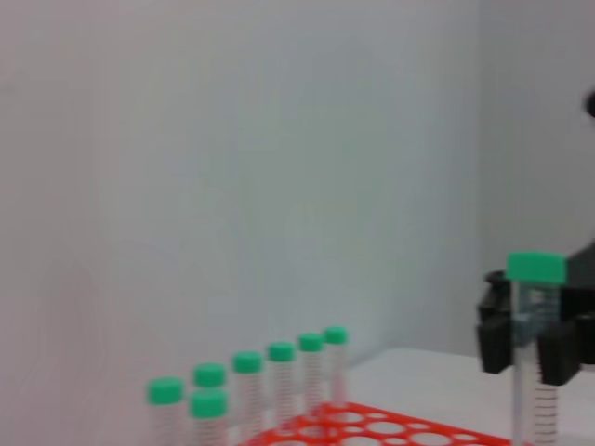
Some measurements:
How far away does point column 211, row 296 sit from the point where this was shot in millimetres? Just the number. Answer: 533
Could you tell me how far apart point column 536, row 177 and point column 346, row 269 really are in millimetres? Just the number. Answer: 540
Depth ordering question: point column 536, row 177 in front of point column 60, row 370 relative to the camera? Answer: No.
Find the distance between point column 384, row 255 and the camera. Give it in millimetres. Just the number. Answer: 811
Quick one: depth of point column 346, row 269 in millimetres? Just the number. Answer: 728
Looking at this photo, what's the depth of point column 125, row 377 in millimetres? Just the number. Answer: 453
